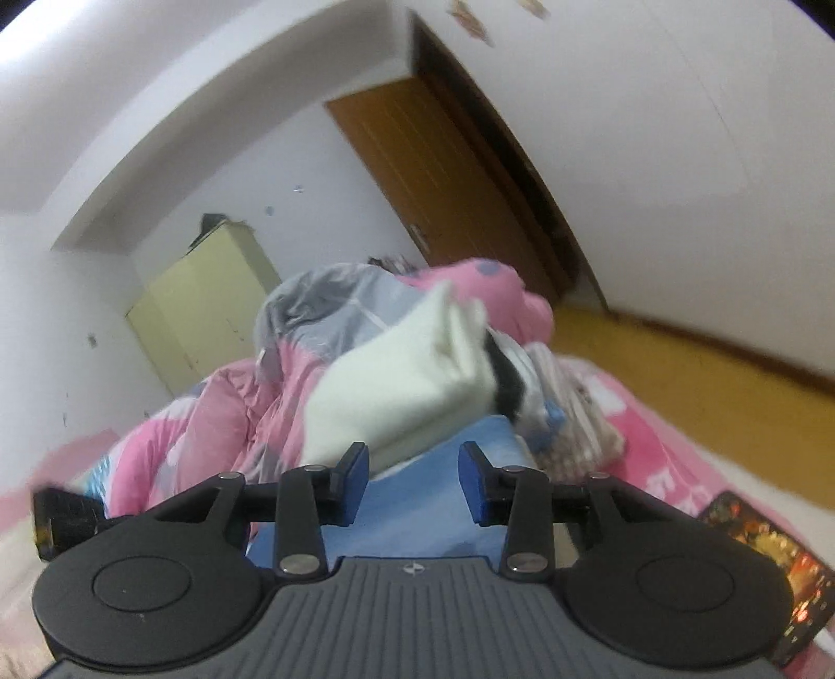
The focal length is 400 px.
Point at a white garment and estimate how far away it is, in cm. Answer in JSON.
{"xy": [402, 382], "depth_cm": 35.4}
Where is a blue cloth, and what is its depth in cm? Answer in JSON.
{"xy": [418, 507], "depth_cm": 24.3}
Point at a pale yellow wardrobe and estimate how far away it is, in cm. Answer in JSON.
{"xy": [204, 298], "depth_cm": 216.4}
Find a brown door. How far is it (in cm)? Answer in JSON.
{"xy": [444, 173], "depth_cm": 228.2}
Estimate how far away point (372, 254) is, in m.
2.517
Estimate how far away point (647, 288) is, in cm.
143.9
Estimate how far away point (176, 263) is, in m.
2.100
